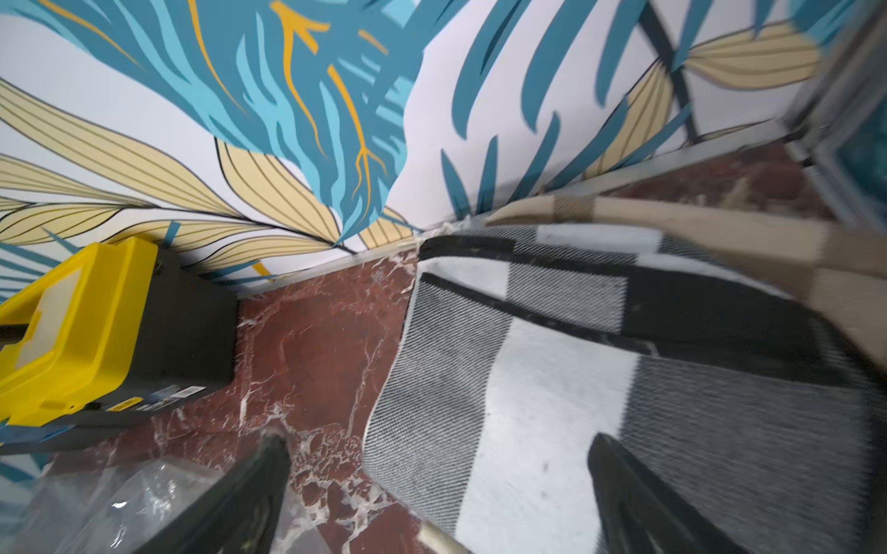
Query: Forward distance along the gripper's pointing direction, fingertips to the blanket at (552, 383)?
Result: That'd be 7.6 cm.
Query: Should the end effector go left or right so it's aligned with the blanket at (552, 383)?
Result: The answer is right.
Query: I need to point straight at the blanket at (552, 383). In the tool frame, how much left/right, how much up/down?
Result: Shift 6.8 cm right and 5.0 cm down.
